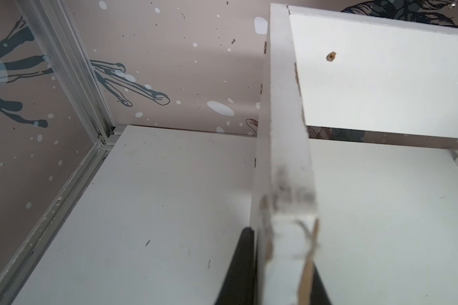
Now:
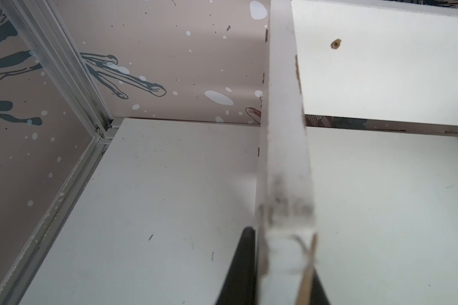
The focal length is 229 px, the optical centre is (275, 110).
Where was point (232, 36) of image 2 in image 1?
[236, 50]
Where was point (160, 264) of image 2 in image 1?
[156, 270]
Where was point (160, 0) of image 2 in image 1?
[170, 13]
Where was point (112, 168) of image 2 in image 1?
[113, 173]
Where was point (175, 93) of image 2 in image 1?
[178, 102]
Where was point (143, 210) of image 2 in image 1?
[141, 216]
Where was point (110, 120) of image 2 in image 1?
[113, 127]
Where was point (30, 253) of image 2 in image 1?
[23, 256]
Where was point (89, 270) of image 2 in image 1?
[83, 274]
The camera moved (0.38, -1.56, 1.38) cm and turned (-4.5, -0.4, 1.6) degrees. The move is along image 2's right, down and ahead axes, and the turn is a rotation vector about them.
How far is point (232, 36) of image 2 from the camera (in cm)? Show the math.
Same point in image 1: (236, 50)
Lens distortion: small
Without the rotation = (236, 50) rotated by (4.5, 0.4, -1.6) degrees = (235, 32)
Parallax in y = 32 − 36 = -4 px, too small to triangulate
Depth by eye ≈ 42.8 cm
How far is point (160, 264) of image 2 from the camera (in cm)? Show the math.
Same point in image 1: (156, 270)
Lens distortion: small, but non-square pixels can throw off triangulation
Depth by eye ≈ 34.1 cm
